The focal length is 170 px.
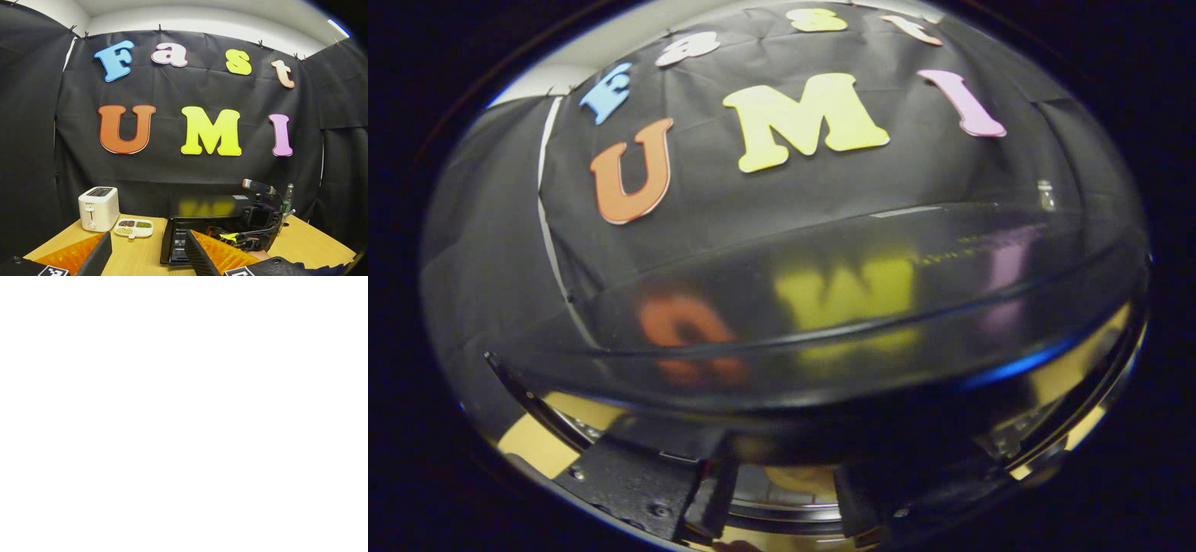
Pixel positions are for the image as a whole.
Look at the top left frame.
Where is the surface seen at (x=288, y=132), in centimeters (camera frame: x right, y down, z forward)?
(67.2, -6.5, 93.1)

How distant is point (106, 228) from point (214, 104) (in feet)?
2.778

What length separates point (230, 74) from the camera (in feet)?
3.132

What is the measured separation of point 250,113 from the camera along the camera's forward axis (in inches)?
36.68

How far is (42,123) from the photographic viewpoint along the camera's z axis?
2.034 feet

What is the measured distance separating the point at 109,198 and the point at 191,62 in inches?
36.72

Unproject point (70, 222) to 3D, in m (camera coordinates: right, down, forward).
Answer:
(-0.635, 0.536, 0.683)

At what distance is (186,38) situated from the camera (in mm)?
972

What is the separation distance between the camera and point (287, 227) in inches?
21.59

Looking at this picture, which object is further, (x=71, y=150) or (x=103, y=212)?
(x=71, y=150)

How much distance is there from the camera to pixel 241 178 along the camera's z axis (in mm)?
860

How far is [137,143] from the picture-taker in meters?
0.821

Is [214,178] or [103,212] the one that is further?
[214,178]

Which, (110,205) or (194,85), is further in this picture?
(194,85)

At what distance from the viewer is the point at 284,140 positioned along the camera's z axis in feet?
3.017

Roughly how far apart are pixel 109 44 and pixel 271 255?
146.7 cm

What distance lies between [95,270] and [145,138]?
78.5cm

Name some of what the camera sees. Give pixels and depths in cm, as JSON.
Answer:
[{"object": "white divided dish", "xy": [134, 227], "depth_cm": 52.5}, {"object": "white toaster", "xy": [98, 208], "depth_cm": 46.3}, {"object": "black electric oven", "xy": [209, 221], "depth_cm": 34.3}]
